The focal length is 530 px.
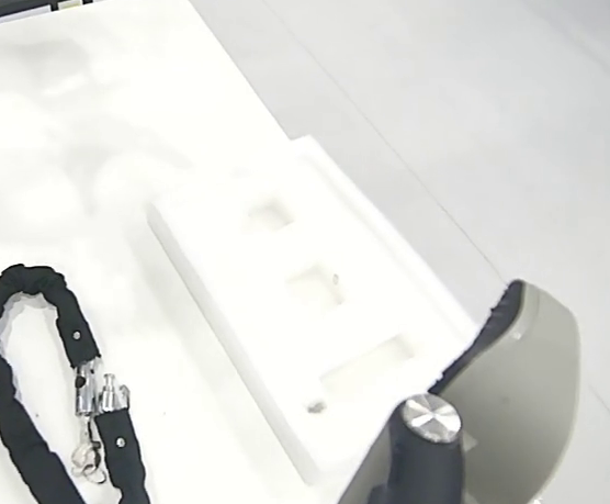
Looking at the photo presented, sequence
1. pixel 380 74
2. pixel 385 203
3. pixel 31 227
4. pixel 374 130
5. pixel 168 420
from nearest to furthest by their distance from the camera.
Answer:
pixel 168 420, pixel 31 227, pixel 385 203, pixel 374 130, pixel 380 74

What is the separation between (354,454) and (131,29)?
62.7 cm

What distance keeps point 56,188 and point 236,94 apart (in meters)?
0.26

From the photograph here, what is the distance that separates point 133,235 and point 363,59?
4.885 feet

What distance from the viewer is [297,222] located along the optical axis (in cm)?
54.8

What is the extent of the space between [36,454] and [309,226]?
332mm

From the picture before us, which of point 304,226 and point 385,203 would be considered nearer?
point 304,226

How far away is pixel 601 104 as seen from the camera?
196.4 cm

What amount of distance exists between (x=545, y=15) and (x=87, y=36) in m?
2.01

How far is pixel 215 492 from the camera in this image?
42.1 cm

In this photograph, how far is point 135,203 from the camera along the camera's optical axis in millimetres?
552

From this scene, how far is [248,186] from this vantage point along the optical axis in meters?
0.56

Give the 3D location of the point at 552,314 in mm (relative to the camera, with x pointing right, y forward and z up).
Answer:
(42, 101, -11)

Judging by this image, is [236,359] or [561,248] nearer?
[236,359]

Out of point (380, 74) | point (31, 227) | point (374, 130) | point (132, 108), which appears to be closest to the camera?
point (31, 227)

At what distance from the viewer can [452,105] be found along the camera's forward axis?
70.87 inches

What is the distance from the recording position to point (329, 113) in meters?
1.66

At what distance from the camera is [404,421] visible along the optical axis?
0.279ft

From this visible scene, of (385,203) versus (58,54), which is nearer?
(58,54)

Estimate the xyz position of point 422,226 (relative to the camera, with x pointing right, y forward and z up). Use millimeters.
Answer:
(296, 1499, 64)

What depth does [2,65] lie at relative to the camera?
0.63m

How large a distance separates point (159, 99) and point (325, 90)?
113.8cm

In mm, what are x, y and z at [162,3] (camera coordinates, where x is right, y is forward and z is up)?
(-211, 766, 374)
